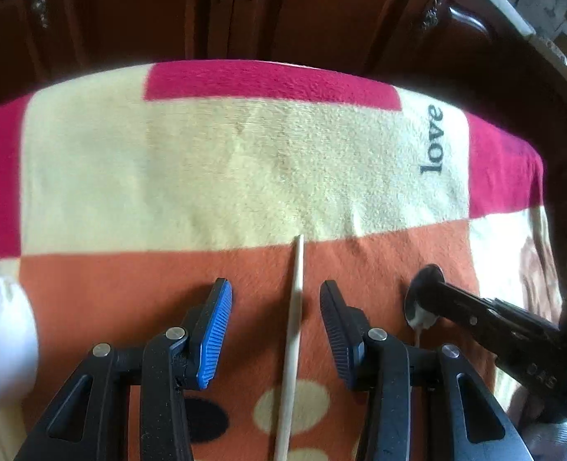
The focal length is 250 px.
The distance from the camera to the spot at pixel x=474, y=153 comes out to 17.4 cm.
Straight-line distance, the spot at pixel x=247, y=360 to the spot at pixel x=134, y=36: 58.2 cm.
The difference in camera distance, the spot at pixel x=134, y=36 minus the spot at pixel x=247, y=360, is 22.4 cm.
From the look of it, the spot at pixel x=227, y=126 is 12.6 cm from the camera.
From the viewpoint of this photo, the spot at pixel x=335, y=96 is 13.7 cm away.
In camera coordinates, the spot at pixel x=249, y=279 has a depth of 13.0 cm.
